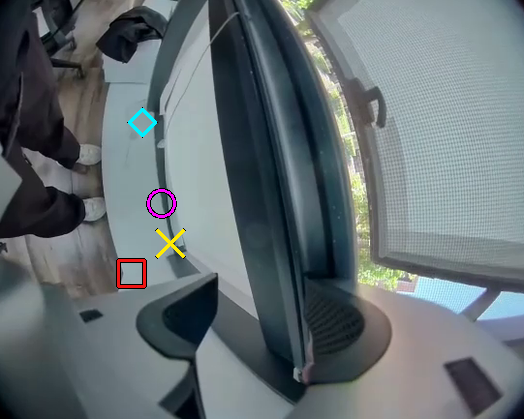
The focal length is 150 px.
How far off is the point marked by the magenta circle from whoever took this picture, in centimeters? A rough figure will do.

70 cm

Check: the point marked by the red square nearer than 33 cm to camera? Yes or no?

no

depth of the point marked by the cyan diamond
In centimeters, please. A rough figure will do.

61 cm

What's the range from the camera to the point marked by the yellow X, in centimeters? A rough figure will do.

72 cm

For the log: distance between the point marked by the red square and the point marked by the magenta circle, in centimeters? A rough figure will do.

41 cm

